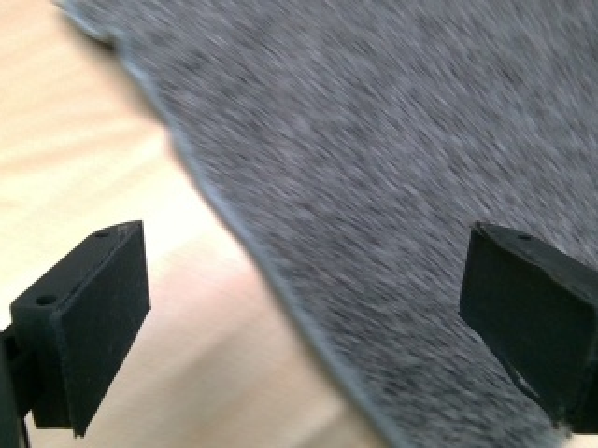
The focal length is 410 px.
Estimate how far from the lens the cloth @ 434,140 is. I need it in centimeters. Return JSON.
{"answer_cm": 17}
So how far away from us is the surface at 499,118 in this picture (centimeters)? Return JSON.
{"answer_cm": 18}
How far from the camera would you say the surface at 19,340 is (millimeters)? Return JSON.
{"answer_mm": 61}
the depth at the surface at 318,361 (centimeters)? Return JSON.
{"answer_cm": 12}
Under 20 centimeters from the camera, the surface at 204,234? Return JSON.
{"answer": true}
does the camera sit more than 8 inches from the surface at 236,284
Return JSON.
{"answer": false}
